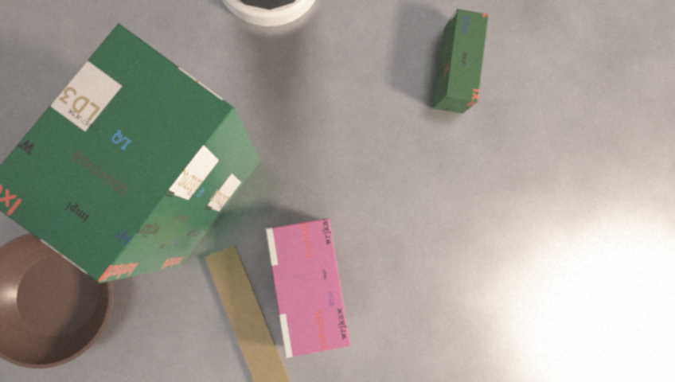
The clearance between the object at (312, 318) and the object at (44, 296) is 11.7cm.
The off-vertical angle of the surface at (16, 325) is 45°.
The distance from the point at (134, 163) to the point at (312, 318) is 18.3cm.
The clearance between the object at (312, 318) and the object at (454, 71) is 13.0cm.
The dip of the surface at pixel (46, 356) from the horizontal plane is 58°.
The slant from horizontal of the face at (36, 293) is 0°.
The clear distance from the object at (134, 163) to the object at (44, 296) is 2.3cm.
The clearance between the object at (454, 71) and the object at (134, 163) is 15.0cm.
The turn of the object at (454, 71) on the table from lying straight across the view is 81°.
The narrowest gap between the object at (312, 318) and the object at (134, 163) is 3.9cm.
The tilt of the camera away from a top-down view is 7°.
